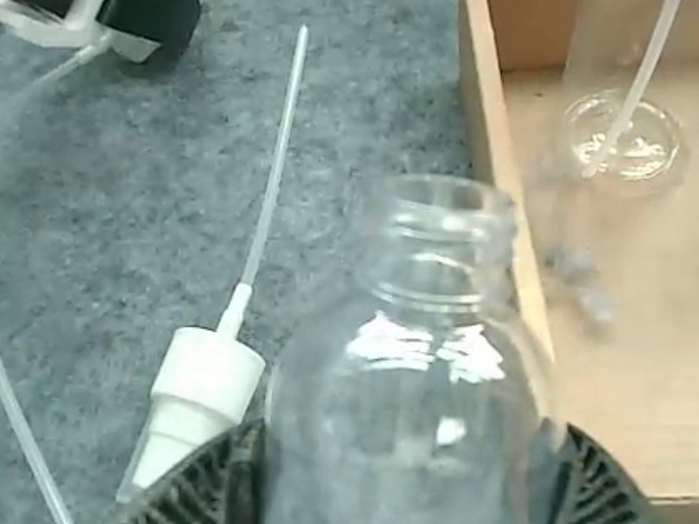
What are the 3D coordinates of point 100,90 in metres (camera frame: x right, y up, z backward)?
(-0.081, 0.056, -0.251)

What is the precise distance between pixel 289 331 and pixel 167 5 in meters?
0.093

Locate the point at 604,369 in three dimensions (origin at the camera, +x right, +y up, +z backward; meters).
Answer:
(0.063, -0.027, -0.184)

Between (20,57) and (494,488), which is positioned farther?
(20,57)

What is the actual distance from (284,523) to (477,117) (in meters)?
0.121

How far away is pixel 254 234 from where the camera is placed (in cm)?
21.5

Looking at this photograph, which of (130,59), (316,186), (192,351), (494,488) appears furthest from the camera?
(130,59)

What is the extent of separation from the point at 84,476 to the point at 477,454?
0.114 meters

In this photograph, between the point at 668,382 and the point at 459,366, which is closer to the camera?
the point at 459,366

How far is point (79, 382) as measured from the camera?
0.633 ft

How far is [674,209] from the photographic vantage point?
0.208 meters

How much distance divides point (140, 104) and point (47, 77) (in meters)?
0.036

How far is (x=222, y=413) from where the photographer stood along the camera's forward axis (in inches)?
6.68

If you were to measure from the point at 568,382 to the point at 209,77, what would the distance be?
15.1 cm

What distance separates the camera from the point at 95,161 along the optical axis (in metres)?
0.235

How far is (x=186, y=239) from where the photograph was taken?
21.6cm

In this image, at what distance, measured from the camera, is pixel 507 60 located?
23.8 cm

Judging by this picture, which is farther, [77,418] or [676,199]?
[676,199]

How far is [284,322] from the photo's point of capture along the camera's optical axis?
198 mm

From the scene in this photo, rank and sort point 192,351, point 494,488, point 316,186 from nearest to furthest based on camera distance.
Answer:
1. point 494,488
2. point 192,351
3. point 316,186

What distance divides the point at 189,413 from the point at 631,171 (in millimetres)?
139

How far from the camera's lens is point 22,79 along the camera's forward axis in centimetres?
25.7

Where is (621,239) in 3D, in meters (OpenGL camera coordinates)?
(0.074, 0.006, -0.204)
